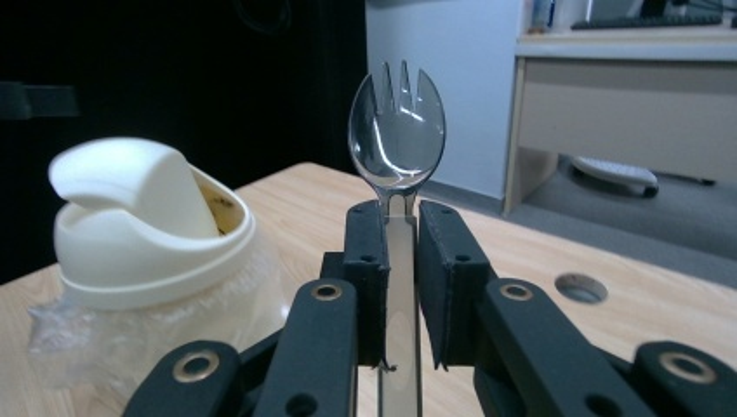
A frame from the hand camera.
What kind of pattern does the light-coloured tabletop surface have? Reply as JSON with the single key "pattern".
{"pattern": "wood grain"}
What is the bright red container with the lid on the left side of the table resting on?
It's white, not red; clear plastic is beneath it.
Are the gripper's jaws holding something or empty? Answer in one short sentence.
The jaws are closed around the handle of a utensil.
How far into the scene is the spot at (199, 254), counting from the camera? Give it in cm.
24.4 centimeters
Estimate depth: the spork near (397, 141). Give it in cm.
13.0 centimeters
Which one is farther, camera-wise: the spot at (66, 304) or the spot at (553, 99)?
The spot at (553, 99)
